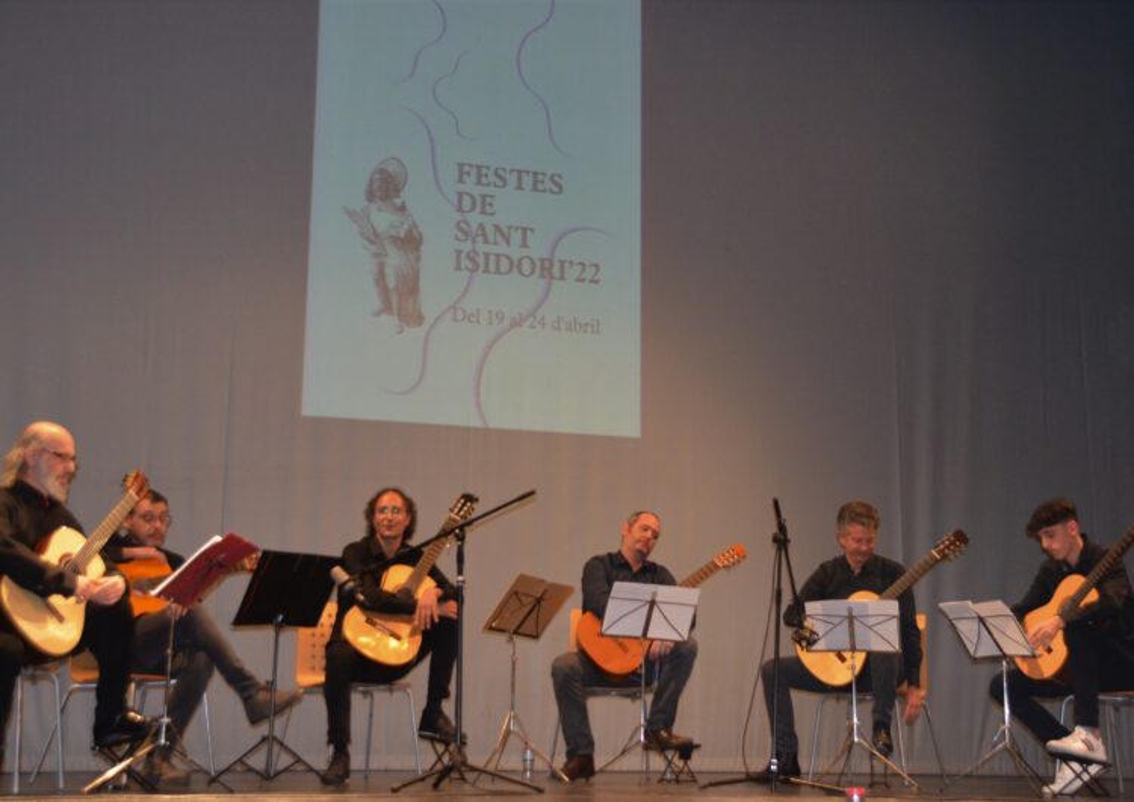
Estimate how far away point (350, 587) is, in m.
4.848
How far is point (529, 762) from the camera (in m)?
5.877
